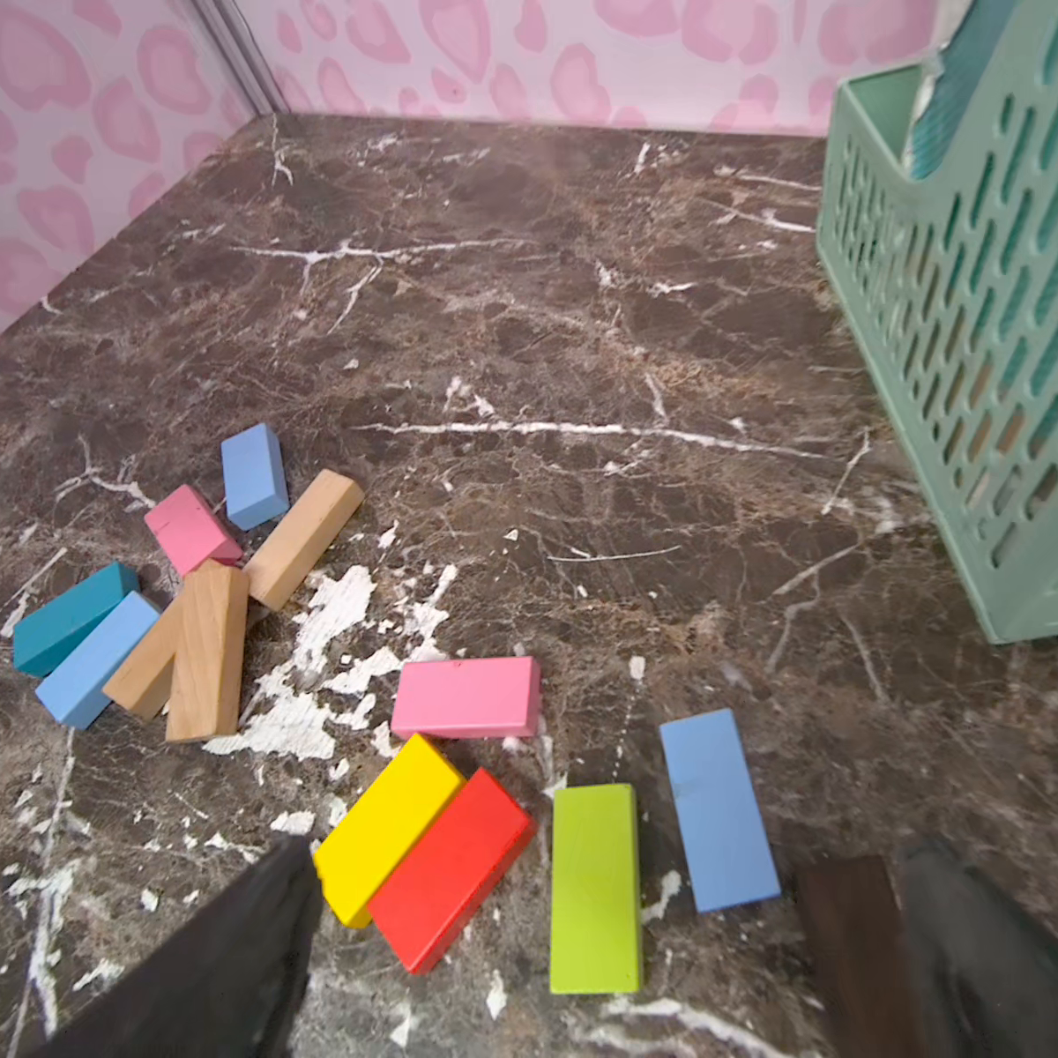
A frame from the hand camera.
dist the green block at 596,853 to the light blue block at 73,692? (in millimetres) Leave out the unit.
273
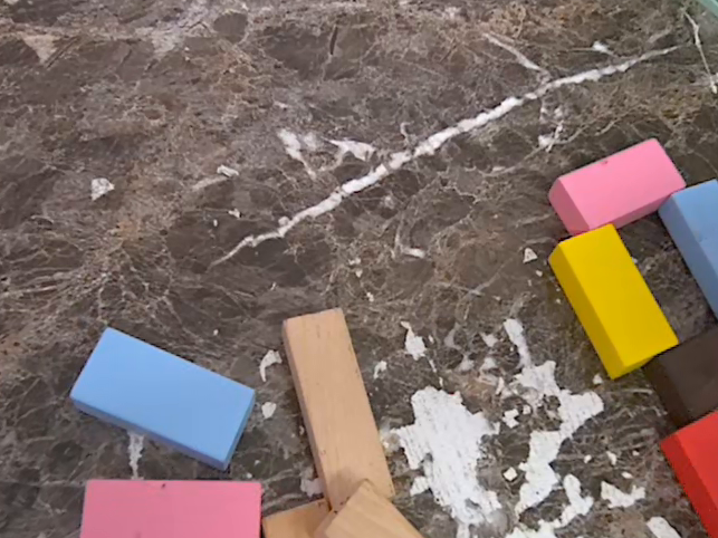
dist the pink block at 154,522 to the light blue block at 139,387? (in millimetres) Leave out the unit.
48
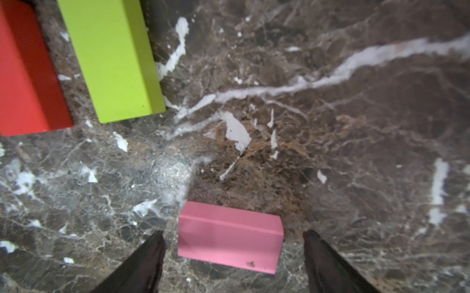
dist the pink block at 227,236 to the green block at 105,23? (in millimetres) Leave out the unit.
111
